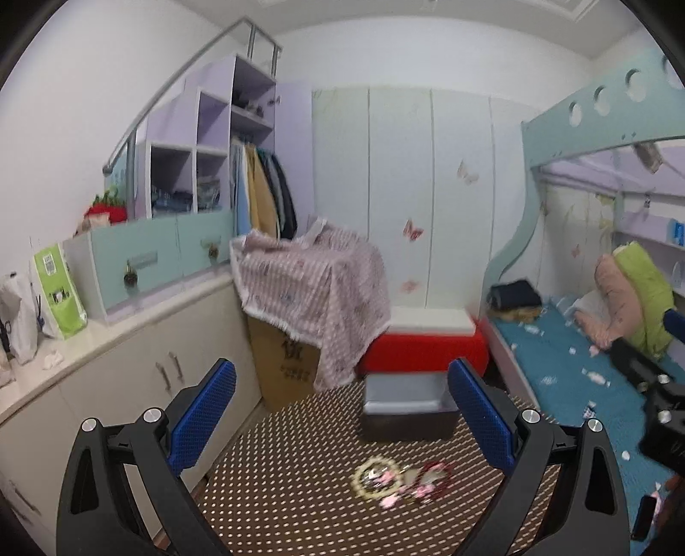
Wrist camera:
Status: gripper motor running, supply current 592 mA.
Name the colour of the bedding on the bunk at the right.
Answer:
The bedding is teal blue.
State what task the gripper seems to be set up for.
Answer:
It seems about to pick up the ring-shaped items on the dotted surface, perhaps to put them in the bin.
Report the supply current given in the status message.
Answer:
592 mA
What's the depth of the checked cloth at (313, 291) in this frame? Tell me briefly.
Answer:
The camera is 39 inches from the checked cloth at (313, 291).
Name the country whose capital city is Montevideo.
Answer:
Uruguay
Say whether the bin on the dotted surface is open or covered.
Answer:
The bin is open at the top.
